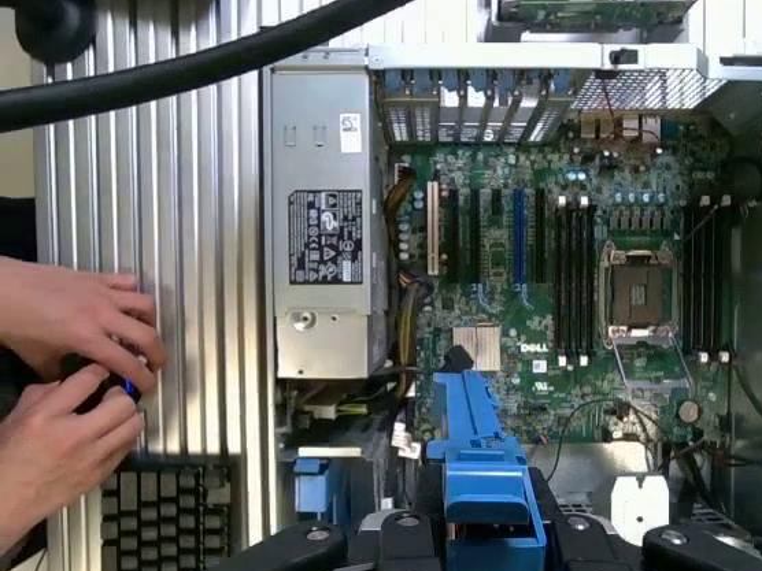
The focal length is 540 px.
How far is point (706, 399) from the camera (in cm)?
52.6
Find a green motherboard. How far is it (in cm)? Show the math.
Location: (568, 252)
Opposite edges: (560, 136), (572, 410)
Apparent size = √((572 − 560)² + (410 − 136)²) = 274 px
Physical size ≈ 26.4 cm
Distance = focal length × physical size / apparent size = 540 × 26.4 / 274 = 52.0 cm
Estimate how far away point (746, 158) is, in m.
0.49
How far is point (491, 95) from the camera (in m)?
0.40
